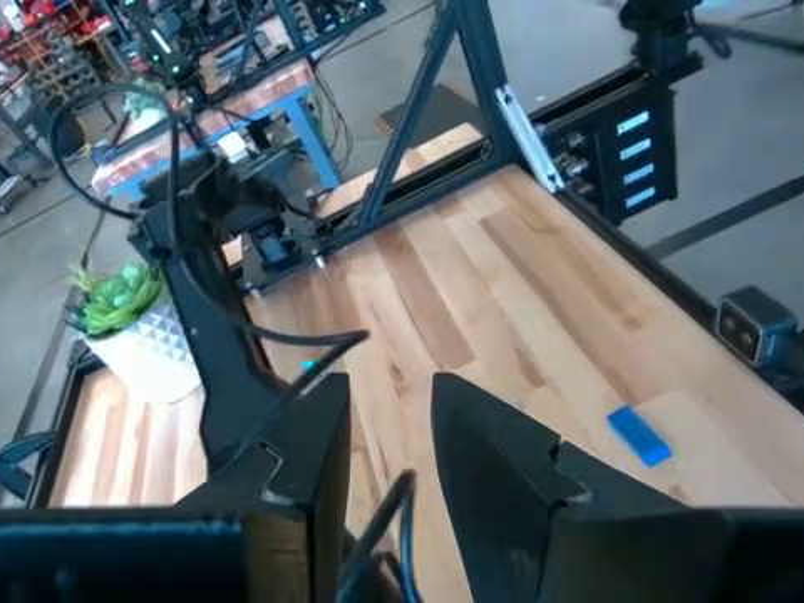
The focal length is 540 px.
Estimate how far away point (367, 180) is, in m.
0.878
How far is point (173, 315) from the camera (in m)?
0.666
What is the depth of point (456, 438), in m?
0.090
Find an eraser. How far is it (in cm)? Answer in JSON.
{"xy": [632, 427], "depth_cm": 43.1}
